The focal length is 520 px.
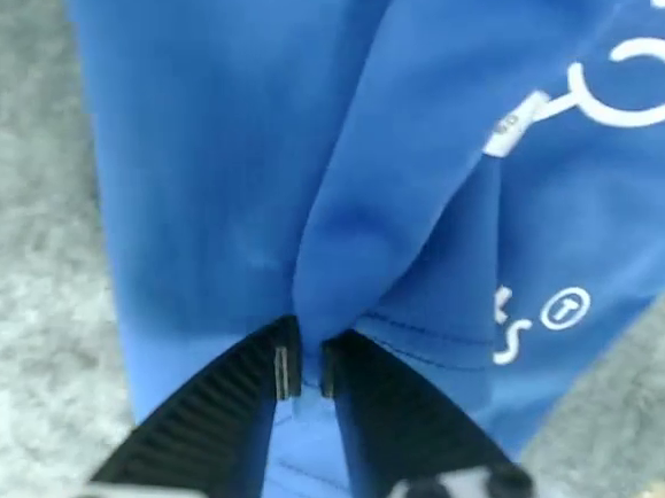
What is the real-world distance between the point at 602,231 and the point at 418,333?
0.05 m

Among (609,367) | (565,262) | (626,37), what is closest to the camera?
(626,37)

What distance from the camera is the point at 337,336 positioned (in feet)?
0.40

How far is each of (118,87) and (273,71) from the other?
3.1cm

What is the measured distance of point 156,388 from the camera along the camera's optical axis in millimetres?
140

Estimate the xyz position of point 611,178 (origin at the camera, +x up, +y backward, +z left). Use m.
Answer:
(0.016, -0.114, -0.061)

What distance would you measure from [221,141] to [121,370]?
7.1 cm

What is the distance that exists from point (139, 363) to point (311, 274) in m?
0.05

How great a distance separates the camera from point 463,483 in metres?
0.08

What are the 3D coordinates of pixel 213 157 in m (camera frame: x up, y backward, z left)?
(0.019, -0.108, 0.025)

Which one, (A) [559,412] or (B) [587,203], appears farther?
(A) [559,412]

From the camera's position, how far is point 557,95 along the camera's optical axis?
0.10 m

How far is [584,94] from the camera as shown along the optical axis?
0.10 metres

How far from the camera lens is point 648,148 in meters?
0.11

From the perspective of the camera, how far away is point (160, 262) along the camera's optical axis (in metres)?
0.12

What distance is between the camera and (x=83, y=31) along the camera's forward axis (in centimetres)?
9.9

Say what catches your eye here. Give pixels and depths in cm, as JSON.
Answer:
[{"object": "blue shirt", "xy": [430, 162], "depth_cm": 10.5}]

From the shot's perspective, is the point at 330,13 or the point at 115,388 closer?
the point at 330,13
